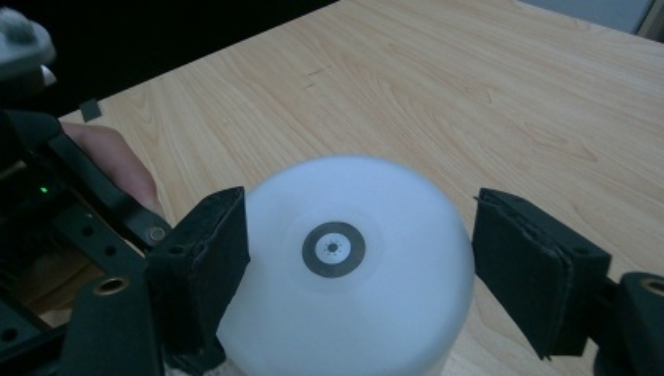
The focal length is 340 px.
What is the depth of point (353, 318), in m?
0.09
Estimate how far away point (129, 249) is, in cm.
11.5
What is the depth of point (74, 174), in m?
0.12
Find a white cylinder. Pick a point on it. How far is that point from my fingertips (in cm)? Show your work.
Where the fingertips would meet: at (358, 207), depth ≈ 11.2 cm
White cylinder: at (350, 306), depth ≈ 9.0 cm
Ahead = object depth - fingertip depth = 9.0 - 11.2 = -2.2 cm
Right of the fingertips ≈ -0.4 cm
Down from the fingertips ≈ 2.5 cm
Total distance = √(ahead² + right² + down²) = √((-2.2)² + (-0.4)² + 2.5²) = 3.4 cm
